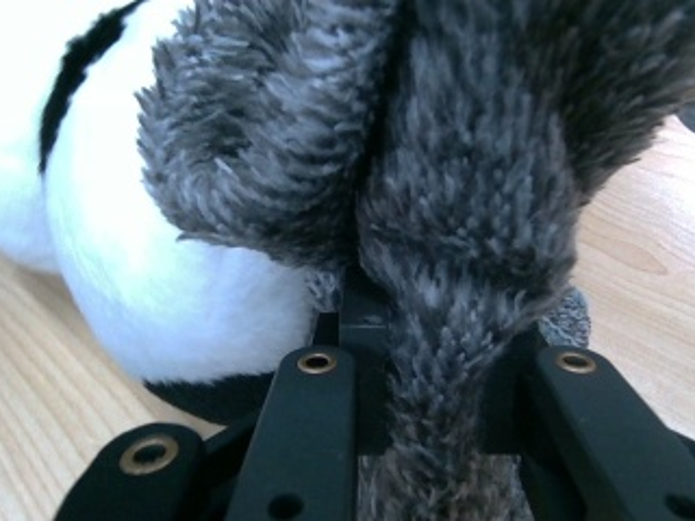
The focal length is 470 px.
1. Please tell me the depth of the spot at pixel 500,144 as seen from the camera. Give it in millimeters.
Around 61 mm
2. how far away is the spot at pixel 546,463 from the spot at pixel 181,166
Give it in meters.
Around 0.072 m
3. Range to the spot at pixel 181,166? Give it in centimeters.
Around 7.8 cm
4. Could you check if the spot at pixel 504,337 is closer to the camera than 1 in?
No
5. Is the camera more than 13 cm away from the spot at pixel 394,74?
No
